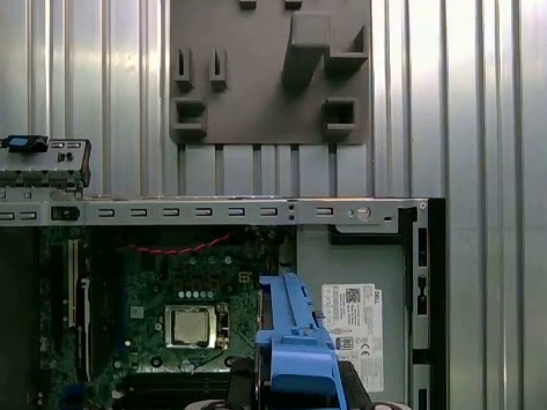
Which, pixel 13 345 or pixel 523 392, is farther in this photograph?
pixel 523 392

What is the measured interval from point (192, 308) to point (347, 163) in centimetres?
21.9

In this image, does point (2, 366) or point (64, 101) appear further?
point (64, 101)

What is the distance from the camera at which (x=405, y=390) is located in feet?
1.076

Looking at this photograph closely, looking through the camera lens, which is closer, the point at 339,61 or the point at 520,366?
the point at 339,61

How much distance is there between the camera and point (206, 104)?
1.536ft

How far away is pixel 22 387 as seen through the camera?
0.421 metres

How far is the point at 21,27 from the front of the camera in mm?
472

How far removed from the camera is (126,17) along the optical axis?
0.475m

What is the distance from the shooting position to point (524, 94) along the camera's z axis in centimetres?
49.0

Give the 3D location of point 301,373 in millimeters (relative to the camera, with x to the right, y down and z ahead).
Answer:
(7, 44, 121)

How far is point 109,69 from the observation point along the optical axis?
475 millimetres

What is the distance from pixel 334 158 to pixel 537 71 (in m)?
0.239

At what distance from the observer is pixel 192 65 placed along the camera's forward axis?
46.5cm

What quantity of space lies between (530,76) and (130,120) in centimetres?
43.1

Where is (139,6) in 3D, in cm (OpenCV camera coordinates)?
(-14.2, -21.1, 47.5)

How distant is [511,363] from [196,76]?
453 millimetres

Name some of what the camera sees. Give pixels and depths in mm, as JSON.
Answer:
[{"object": "grey power supply box", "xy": [353, 315], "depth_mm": 326}, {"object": "disk", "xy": [294, 357], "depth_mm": 124}, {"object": "motherboard", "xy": [192, 315], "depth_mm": 458}]
